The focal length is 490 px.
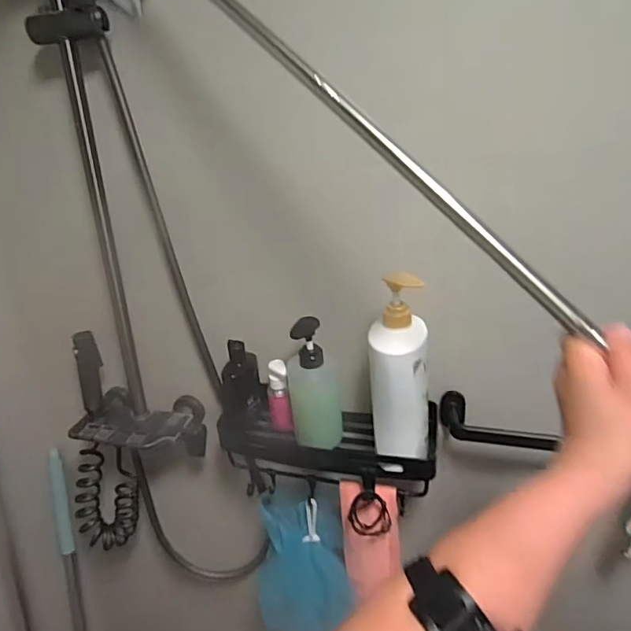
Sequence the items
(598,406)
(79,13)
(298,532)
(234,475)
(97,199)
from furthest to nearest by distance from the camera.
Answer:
(234,475) > (298,532) > (97,199) > (79,13) > (598,406)

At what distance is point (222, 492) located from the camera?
37.93 inches

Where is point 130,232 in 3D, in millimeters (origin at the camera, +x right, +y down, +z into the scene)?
(-293, -132, 747)

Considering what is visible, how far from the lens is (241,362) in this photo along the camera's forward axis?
0.756m

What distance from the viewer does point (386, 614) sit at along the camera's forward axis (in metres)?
0.354

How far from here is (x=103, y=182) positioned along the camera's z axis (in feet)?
2.296

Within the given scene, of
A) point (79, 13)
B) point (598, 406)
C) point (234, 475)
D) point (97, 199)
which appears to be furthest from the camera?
point (234, 475)

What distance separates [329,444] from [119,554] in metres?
0.721

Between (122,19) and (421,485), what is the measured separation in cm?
76.7

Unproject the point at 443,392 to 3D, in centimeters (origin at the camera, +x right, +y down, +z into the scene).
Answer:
(18.9, 11.1, 76.3)

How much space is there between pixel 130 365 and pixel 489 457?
0.587 meters

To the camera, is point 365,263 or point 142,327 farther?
point 142,327

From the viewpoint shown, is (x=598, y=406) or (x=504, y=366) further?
(x=504, y=366)

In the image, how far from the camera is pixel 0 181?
81.5 cm

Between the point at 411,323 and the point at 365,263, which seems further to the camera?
the point at 365,263

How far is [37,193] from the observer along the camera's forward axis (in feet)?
2.666

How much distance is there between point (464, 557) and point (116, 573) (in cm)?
108.6

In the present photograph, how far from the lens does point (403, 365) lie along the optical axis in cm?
61.3

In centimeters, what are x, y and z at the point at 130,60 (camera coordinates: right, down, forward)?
(-26.5, -36.3, 64.6)

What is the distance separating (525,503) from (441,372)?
40.7 cm

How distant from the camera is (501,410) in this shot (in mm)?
729

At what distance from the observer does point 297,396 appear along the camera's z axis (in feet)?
2.393

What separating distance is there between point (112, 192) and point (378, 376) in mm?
474
